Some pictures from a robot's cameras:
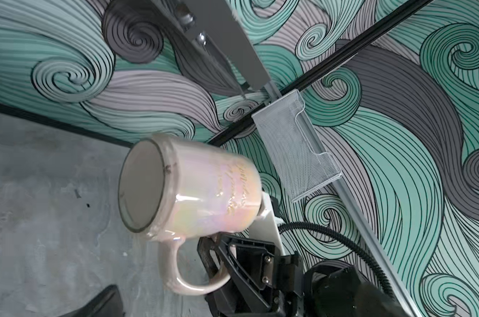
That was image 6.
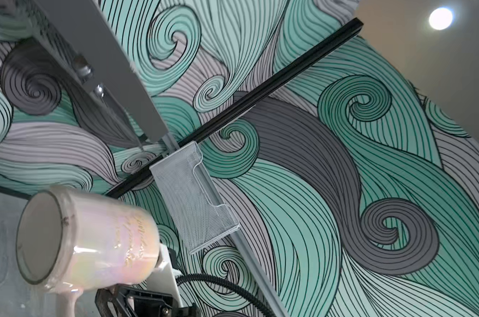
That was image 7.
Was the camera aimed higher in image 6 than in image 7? No
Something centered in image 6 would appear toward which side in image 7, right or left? Left
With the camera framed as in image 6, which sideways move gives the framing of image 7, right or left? Right
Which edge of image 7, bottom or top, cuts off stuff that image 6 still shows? Bottom
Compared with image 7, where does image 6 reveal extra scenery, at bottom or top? Bottom
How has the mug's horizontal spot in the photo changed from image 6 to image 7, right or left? Left
